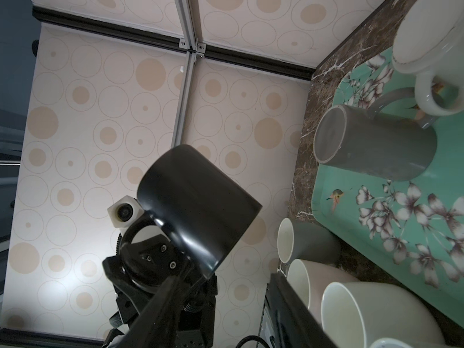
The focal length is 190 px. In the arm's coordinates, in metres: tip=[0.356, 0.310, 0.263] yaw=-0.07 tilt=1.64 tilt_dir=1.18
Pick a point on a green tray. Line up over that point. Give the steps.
Green tray: at (447, 260)
Going straight down, the gripper lands: right of the image
Gap right in the image ≈ 0.000 m
Gap up in the image ≈ 0.103 m
Image right, in the arm's axes = (cos(yaw), sin(yaw)) = (cos(-0.07), sin(-0.07)) = (0.998, -0.070)
Image up, in the arm's axes = (-sin(yaw), cos(yaw)) = (0.070, 0.998)
Move = gap right × image right + gap up × image up = 0.000 × (0.998, -0.070) + 0.103 × (0.070, 0.998) = (0.007, 0.103) m
Goal = tip + move = (0.356, 0.310) + (0.007, 0.103) = (0.363, 0.413) m
Length of the move = √(0.007² + 0.103²) = 0.103 m
Lined up before the move (within 0.02 m)? 0.103 ≥ 0.02, so no
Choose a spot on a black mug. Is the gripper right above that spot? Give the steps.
Black mug: at (194, 202)
Going straight down, the gripper lands: right of the image
Gap right in the image ≈ 0.011 m (measured in the arm's xy plane; from this camera angle, the point appears left of the landing spot)
Gap up in the image ≈ 0.075 m
Image right, in the arm's axes = (cos(yaw), sin(yaw)) = (cos(-0.07), sin(-0.07)) = (0.998, -0.070)
Image up, in the arm's axes = (-sin(yaw), cos(yaw)) = (0.070, 0.998)
Move = gap right × image right + gap up × image up = 0.011 × (0.998, -0.070) + 0.075 × (0.070, 0.998) = (0.016, 0.074) m
Goal = tip + move = (0.356, 0.310) + (0.016, 0.074) = (0.372, 0.384) m
Length of the move = √(0.016² + 0.074²) = 0.076 m
Lined up (within 0.02 m)? 0.076 ≥ 0.02, so no
